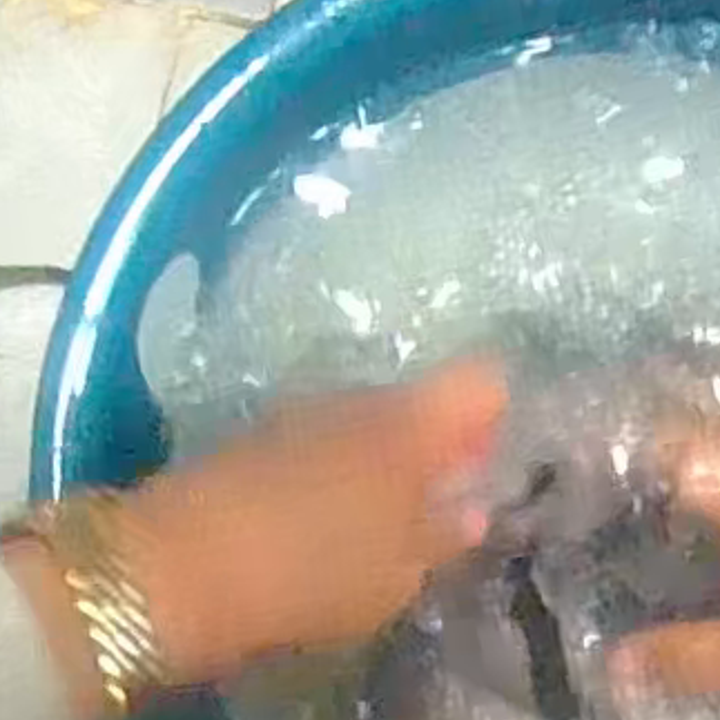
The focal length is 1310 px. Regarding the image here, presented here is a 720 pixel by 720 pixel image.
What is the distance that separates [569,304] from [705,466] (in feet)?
0.239

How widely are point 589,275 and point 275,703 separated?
186mm

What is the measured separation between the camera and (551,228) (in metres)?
0.459

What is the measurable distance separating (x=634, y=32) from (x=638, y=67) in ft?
0.040

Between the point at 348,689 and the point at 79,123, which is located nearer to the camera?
the point at 348,689

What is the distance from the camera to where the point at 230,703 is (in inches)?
17.83

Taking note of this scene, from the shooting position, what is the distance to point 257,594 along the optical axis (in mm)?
309

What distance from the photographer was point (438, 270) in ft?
1.515

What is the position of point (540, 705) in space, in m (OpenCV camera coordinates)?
(0.065, 0.124, 0.463)

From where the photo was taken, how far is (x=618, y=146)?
0.461 meters

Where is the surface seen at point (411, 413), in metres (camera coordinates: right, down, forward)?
(0.014, 0.015, 0.363)

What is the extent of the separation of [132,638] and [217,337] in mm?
192

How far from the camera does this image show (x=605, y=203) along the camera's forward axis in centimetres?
45.8

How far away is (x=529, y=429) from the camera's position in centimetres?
44.6

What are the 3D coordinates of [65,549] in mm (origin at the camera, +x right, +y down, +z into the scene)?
(-66, 42, 289)

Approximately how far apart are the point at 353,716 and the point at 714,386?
171mm

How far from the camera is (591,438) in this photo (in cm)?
44.0

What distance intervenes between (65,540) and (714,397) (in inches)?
9.35

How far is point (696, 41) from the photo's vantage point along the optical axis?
1.519ft
